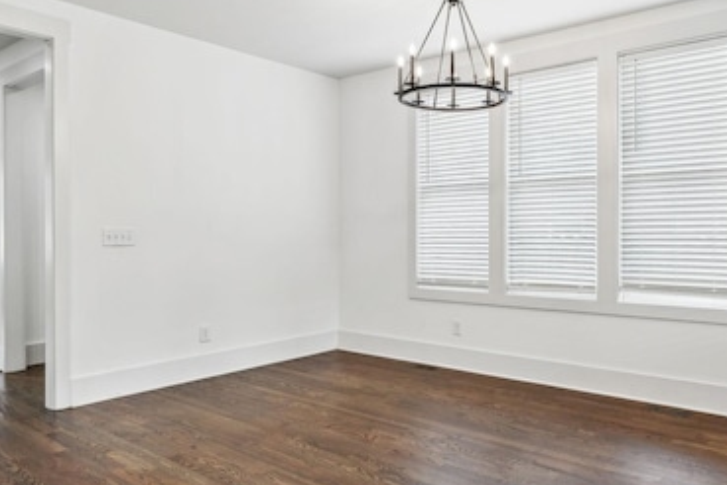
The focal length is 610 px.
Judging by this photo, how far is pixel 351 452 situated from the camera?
3245mm

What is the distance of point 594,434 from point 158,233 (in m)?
3.39

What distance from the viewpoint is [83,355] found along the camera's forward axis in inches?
173

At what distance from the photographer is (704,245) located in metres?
3.68

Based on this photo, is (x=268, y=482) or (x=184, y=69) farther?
(x=184, y=69)

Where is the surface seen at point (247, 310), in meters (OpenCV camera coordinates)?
(-0.96, 0.58, 5.38)

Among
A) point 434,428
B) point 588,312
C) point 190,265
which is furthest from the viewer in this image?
point 190,265

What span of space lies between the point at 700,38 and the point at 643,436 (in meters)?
2.51

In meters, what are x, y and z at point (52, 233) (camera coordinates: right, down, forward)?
(-2.00, -0.06, 4.27)

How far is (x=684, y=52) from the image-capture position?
375 cm

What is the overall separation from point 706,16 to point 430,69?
92.3 inches

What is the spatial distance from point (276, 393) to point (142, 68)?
2.56 m

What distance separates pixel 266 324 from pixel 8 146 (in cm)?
256

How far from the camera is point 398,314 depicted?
18.2 feet

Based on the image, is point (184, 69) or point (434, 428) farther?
point (184, 69)

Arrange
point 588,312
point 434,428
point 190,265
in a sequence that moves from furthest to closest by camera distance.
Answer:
1. point 190,265
2. point 588,312
3. point 434,428

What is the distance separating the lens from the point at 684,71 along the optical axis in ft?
12.3

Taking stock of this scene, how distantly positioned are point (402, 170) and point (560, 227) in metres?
1.64

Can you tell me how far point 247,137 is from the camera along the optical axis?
5.35 m

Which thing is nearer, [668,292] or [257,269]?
[668,292]

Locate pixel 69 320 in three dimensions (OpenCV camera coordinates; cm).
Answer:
(-191, 52, 431)

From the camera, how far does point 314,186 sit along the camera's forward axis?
587 centimetres

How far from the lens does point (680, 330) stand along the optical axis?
3750 mm
